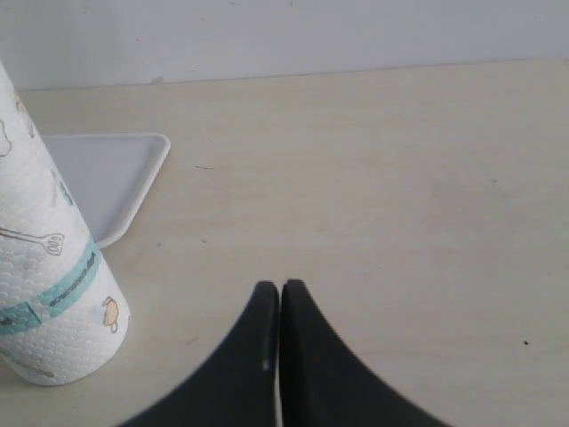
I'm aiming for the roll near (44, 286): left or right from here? left
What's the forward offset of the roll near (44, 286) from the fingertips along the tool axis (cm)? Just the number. 11
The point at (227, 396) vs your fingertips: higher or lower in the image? lower
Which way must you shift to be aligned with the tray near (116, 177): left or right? left
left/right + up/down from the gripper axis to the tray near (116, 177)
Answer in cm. left by 17; down by 7
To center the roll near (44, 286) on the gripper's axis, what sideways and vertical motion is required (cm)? left by 13; down by 6
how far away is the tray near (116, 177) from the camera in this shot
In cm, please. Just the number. 46
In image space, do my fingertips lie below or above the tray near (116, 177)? below
